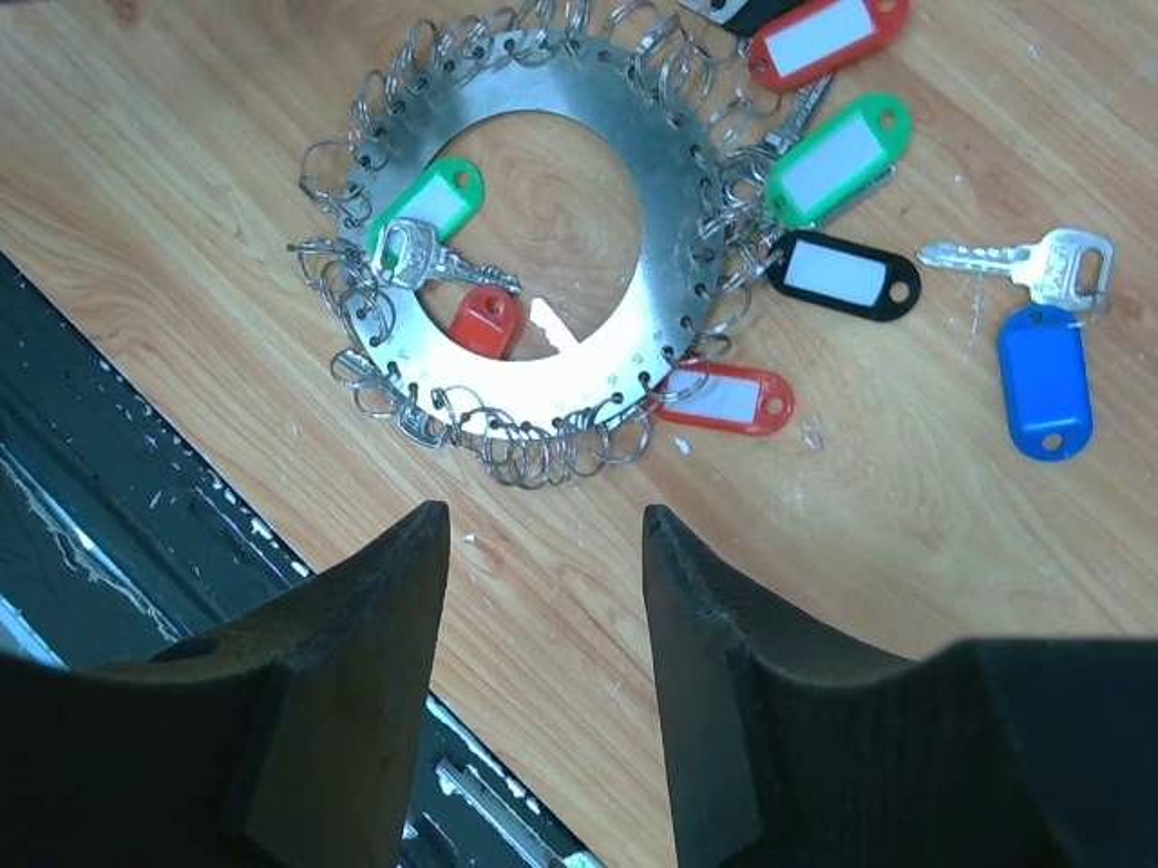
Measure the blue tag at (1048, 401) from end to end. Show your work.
Actual size ≈ 4.8 cm
Edges: (1035, 305), (1056, 459)
Size in the image = √((1056 − 1035)² + (459 − 305)²) = 155 px
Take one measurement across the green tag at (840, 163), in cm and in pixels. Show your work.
Actual size ≈ 2.3 cm
Edges: (816, 131), (859, 189)
Size in the image = √((859 − 816)² + (189 − 131)²) = 72 px
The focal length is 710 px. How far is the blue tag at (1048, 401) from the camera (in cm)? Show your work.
Distance = focal length × actual size ÷ size in the image = 710 × 4.8 ÷ 155 = 22.0 cm
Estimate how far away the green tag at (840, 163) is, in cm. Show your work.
Distance = focal length × actual size ÷ size in the image = 710 × 2.3 ÷ 72 = 22.7 cm
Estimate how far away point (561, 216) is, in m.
0.245
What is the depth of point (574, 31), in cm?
23.6
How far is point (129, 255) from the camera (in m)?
0.285
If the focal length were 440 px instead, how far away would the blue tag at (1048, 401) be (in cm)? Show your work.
Distance = focal length × actual size ÷ size in the image = 440 × 4.8 ÷ 155 = 13.6 cm
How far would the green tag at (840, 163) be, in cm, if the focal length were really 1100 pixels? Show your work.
Distance = focal length × actual size ÷ size in the image = 1100 × 2.3 ÷ 72 = 35.1 cm
